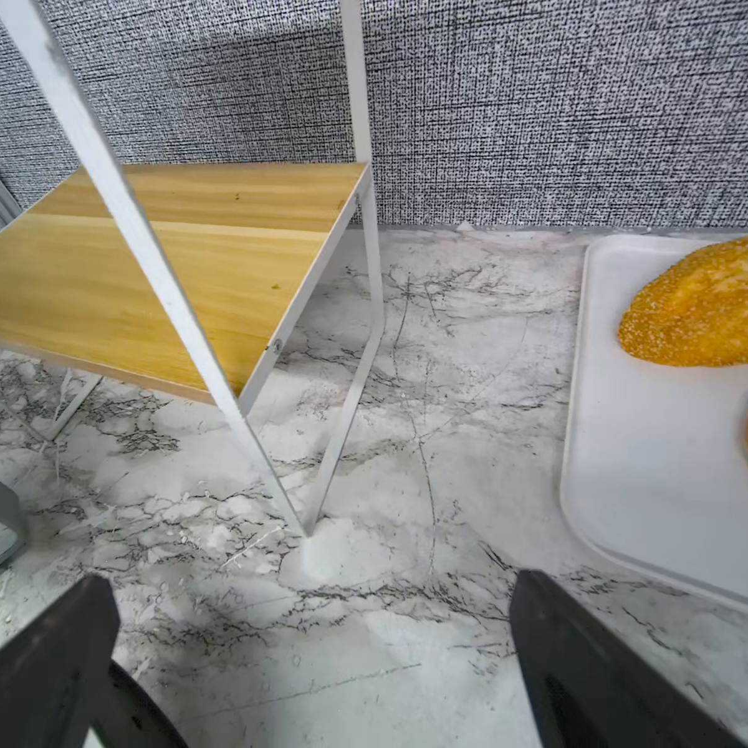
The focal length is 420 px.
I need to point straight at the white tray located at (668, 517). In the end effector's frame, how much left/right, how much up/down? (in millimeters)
Move 228 mm to the right and 116 mm down.
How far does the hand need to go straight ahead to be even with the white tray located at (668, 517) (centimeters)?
Looks like 13.9 cm.
